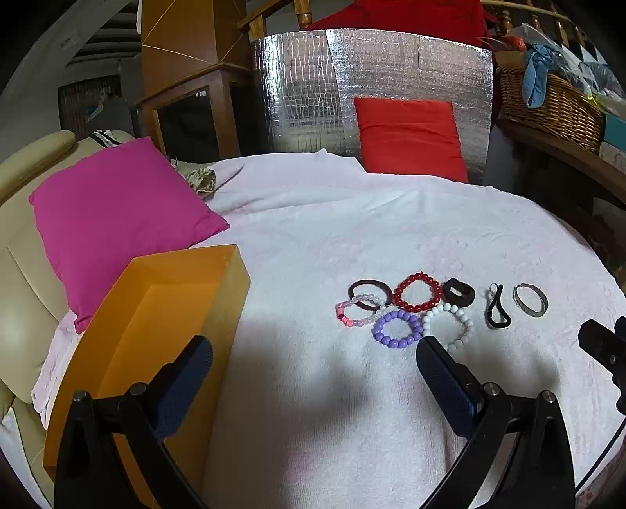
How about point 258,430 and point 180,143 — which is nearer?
point 258,430

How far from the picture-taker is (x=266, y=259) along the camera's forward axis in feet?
1.221

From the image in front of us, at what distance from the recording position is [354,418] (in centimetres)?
17.8

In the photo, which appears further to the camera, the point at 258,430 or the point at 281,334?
the point at 281,334

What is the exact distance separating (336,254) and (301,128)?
80.6 cm

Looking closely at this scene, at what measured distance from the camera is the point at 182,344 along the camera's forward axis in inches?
9.75

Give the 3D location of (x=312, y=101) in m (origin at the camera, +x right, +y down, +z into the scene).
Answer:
(-0.001, -0.694, 0.821)

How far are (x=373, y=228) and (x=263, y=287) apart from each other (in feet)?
0.732

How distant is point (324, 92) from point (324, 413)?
3.409ft

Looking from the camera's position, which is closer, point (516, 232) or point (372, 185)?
point (516, 232)

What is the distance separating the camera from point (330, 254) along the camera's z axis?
36.6 cm

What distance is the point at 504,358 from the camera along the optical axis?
18.8 centimetres

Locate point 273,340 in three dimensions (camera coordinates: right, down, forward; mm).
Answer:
(-42, 78, 252)

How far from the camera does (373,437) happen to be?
0.527 feet

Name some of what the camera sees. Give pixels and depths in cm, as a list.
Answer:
- orange box (164,313): 29.1 cm
- white-covered tabletop (313,243): 39.6 cm

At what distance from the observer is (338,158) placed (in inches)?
24.62

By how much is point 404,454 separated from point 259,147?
1.112 metres

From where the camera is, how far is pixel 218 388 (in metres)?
0.202
